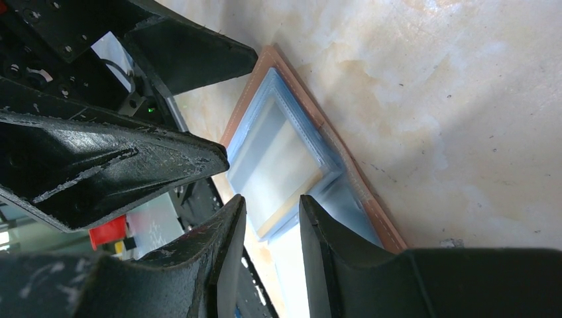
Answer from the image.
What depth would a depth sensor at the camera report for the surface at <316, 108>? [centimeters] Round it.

15 centimetres

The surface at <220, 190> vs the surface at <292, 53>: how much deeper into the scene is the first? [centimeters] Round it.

11 centimetres

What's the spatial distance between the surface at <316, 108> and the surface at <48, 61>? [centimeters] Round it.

14 centimetres

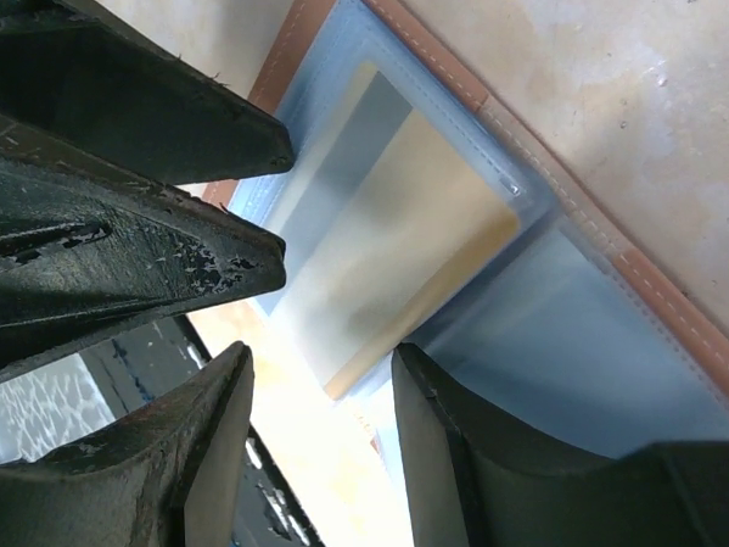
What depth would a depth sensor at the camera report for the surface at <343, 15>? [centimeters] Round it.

13 centimetres

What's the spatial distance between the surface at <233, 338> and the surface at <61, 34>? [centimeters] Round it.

13 centimetres

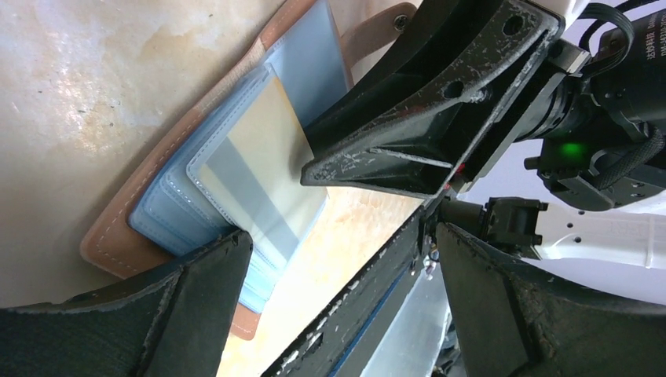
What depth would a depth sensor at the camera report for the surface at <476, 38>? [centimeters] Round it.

15 centimetres

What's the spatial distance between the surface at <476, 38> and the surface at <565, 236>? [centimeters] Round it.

37 centimetres

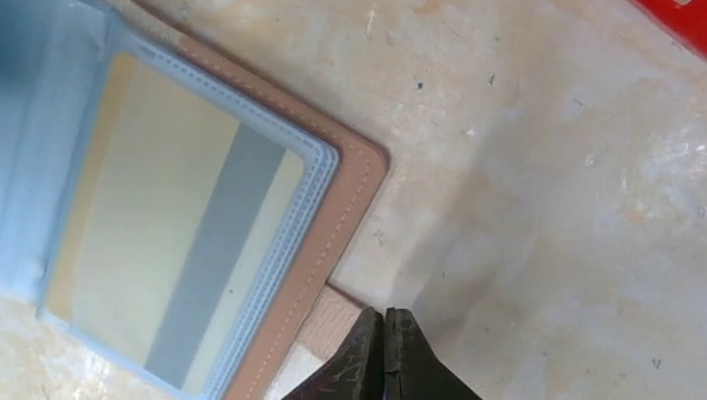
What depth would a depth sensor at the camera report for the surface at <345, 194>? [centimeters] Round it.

16 centimetres

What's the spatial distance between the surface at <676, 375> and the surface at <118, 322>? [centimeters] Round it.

15 centimetres

